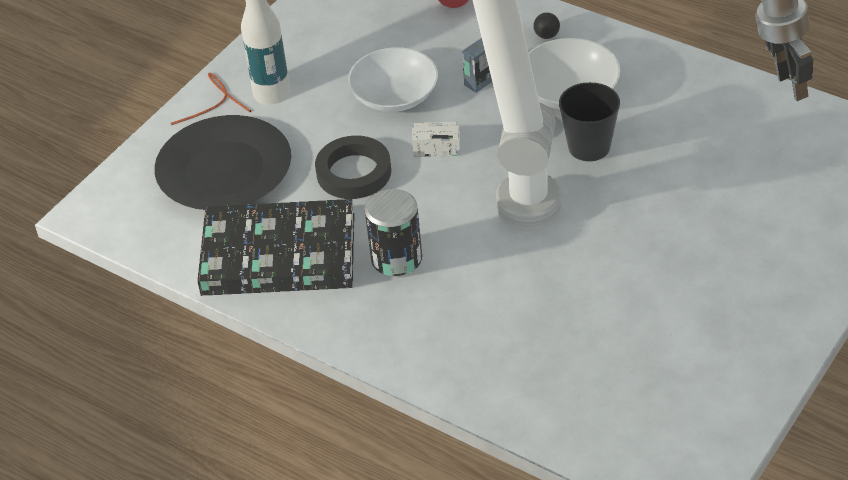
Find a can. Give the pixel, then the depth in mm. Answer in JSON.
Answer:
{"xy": [393, 232], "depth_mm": 2414}

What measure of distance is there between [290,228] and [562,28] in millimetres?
620

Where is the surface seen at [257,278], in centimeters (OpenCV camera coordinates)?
(-23.5, 5.4, 245.9)

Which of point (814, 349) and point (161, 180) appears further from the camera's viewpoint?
point (161, 180)

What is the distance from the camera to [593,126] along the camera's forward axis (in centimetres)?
255.3

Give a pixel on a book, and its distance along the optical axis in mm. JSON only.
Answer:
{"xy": [277, 247], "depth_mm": 2497}

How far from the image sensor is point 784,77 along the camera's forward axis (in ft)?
7.619

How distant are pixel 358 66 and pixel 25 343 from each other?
944mm

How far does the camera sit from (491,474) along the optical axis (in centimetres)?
298.9

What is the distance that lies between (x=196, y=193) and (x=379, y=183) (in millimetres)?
277

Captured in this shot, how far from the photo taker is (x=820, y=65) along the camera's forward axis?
365.9 cm

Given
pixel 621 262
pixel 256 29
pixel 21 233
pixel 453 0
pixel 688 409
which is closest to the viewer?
pixel 688 409

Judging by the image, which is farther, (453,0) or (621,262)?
(453,0)

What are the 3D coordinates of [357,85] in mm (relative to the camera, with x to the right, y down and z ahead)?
(-105, -243, 2747)

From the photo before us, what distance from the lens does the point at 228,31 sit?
3.867 metres

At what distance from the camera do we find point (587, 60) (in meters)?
2.752

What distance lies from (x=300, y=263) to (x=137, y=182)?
13.41 inches

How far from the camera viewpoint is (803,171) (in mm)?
2577

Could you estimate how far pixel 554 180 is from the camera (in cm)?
254.9
